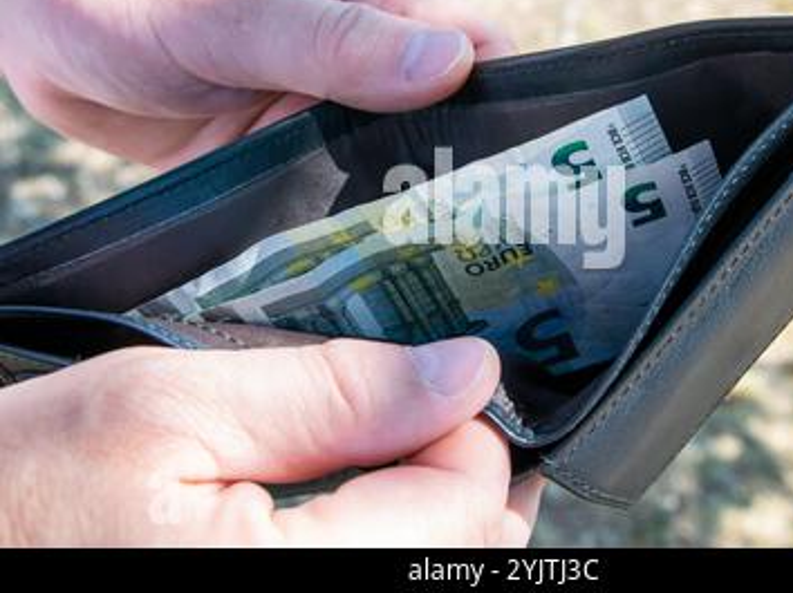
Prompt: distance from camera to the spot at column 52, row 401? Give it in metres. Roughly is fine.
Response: 0.33 metres.

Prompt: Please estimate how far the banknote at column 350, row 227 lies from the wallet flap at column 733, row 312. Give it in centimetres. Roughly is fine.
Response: 8 centimetres.

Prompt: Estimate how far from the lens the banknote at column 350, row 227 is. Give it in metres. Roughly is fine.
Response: 0.39 metres.

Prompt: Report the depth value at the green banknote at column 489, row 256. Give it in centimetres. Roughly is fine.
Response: 39 centimetres.

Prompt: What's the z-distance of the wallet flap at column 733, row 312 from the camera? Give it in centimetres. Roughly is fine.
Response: 35 centimetres.

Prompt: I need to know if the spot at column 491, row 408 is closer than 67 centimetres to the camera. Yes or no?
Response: Yes.

